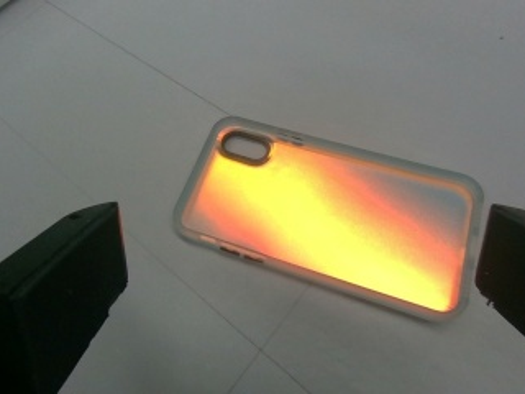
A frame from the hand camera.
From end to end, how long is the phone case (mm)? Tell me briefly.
That's around 150 millimetres.

